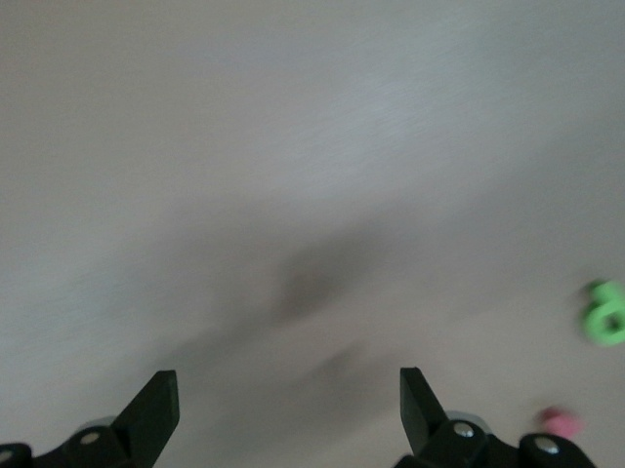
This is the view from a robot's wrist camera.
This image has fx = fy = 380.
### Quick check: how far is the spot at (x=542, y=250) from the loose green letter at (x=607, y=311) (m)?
It comes to 0.050m.

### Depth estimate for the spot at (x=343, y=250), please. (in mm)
204mm or so.

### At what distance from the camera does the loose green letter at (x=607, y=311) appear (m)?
Estimated at 0.207m.

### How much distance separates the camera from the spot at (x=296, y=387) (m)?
Around 0.215m.

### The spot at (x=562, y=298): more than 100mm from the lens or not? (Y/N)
Y

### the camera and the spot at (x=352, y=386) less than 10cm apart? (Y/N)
N

